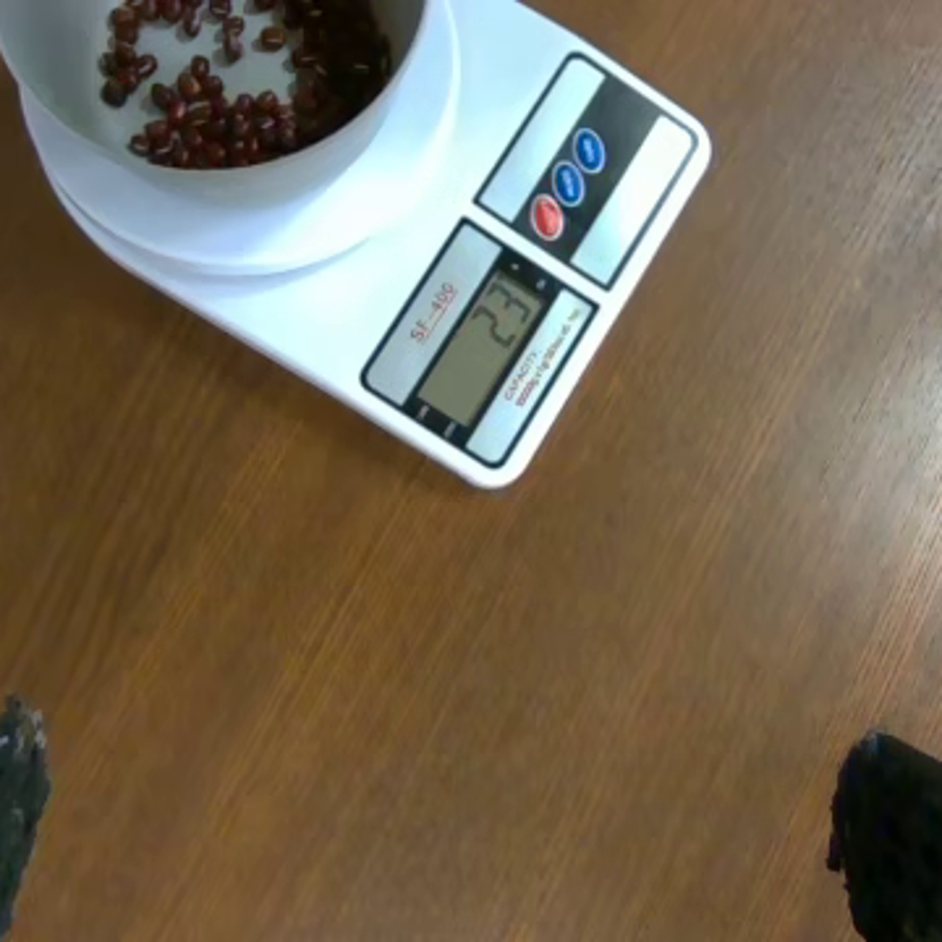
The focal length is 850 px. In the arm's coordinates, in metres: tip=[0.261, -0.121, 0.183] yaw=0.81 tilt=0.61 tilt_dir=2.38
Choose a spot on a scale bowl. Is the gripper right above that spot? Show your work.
Scale bowl: pixel (53, 74)
Going straight down, the gripper lands at: (452, 661)
Error right in the image ≈ -0.116 m
Error up in the image ≈ 0.168 m
Image right, in the arm's axes = (cos(yaw), sin(yaw)) = (cos(0.81), sin(0.81)) = (0.689, 0.724)
Image up, in the arm's axes = (-sin(yaw), cos(yaw)) = (-0.724, 0.689)
Move = error right * image right + error up * image up = -0.116 * (0.689, 0.724) + 0.168 * (-0.724, 0.689) = (-0.202, 0.032) m
Target = tip + move = (0.261, -0.121) + (-0.202, 0.032) = (0.059, -0.089) m
Distance to move = sqrt((-0.202)^2 + 0.032^2) = 0.205 m
Lined up (within 0.02 m)? 0.205 >= 0.02, so no
